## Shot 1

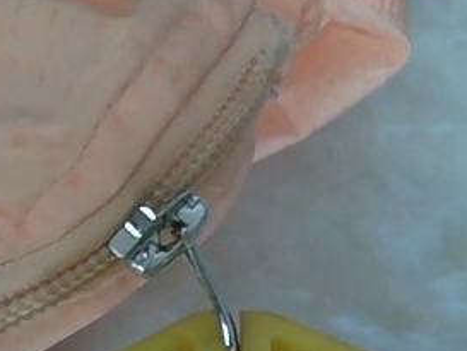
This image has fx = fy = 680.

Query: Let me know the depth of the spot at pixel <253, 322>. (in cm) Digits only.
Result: 8.9
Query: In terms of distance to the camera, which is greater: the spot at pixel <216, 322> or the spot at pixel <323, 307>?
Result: spot at pixel <323, 307>
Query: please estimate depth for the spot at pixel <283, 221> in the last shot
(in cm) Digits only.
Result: 22.4
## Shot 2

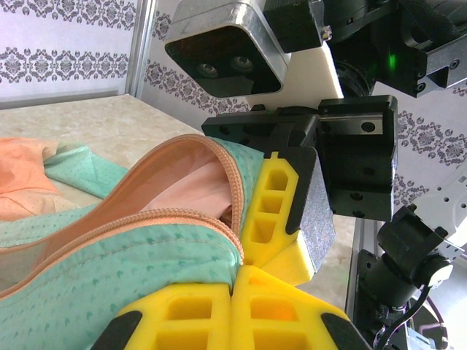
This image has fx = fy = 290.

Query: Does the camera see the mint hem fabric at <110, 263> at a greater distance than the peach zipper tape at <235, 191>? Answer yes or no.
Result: No.
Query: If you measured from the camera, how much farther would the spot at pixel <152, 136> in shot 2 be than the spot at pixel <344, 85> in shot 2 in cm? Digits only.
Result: 49.2
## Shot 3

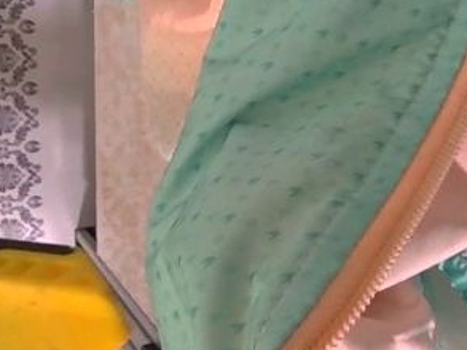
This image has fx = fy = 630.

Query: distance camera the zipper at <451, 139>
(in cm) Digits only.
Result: 11.9
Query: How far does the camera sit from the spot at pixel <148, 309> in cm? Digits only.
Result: 50.3
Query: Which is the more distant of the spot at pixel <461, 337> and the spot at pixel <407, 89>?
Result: spot at pixel <461, 337>
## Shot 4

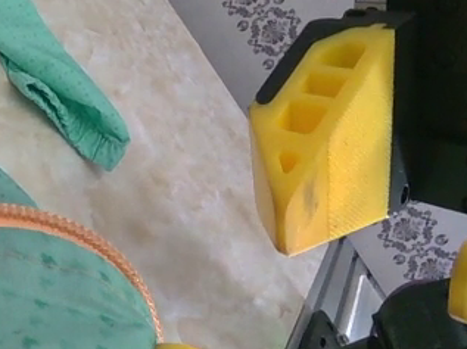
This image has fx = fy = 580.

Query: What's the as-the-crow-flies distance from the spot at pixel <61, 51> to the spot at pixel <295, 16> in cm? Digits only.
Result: 40.6
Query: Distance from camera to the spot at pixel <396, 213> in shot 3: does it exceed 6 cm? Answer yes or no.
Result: Yes.
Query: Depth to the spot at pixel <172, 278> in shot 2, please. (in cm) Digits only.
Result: 7.6
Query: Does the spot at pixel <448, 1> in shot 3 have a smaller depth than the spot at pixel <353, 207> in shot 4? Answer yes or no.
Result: Yes.
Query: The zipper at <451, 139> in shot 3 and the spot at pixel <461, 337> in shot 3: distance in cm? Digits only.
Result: 12.4
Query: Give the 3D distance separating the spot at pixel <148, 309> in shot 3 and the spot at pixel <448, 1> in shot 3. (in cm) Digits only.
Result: 41.6
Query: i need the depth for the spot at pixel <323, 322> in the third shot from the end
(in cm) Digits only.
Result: 6.0
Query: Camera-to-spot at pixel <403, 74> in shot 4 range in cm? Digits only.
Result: 17.0
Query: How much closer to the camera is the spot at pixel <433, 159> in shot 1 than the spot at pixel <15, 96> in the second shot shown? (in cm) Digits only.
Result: 37.6
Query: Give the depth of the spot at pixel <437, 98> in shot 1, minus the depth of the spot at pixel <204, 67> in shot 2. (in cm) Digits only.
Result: 11.0
